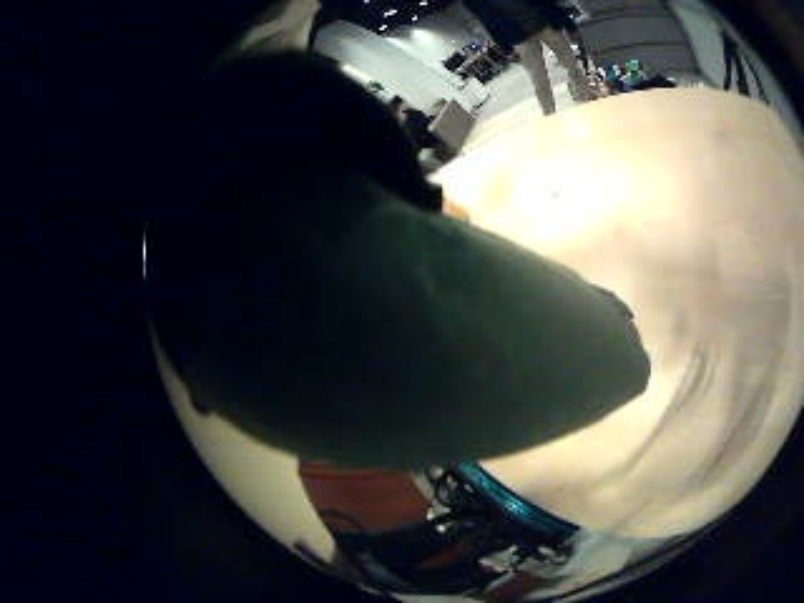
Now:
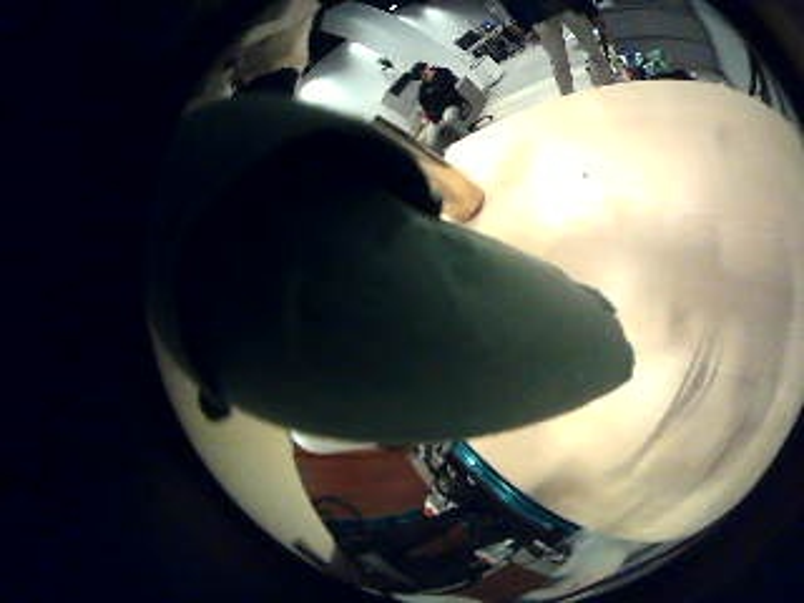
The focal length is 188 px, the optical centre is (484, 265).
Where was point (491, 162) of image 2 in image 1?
[476, 184]
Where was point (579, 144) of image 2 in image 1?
[551, 163]
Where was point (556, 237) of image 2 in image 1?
[532, 248]
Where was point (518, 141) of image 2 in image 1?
[500, 164]
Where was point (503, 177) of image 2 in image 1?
[487, 198]
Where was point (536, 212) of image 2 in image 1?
[515, 228]
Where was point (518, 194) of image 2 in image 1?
[500, 213]
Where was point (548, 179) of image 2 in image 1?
[525, 197]
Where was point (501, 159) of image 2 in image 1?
[485, 181]
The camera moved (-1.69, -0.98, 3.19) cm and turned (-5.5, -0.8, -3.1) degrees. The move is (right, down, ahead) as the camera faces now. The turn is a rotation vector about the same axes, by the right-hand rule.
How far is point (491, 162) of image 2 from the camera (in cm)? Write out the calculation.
Match in image 1: (476, 184)
Lens distortion: too large to triangulate
Depth by eye: about 41.2 cm
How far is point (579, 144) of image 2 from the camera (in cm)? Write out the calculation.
Match in image 1: (551, 163)
Lens distortion: too large to triangulate
Depth by eye: about 25.5 cm
